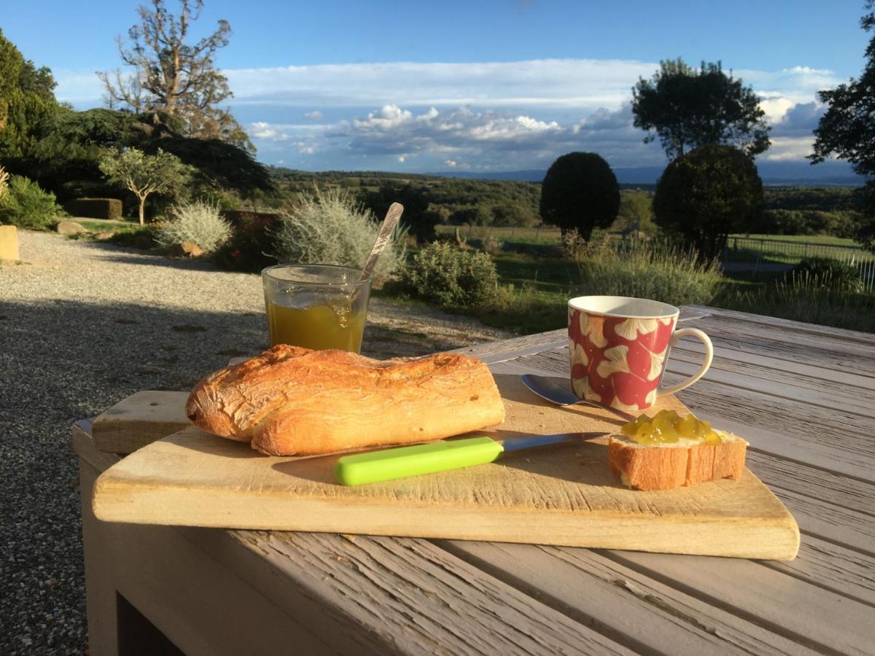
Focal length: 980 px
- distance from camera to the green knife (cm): 61.8
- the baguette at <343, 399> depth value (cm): 64.1
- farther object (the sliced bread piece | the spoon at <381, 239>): spoon
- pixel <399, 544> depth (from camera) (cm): 58.9
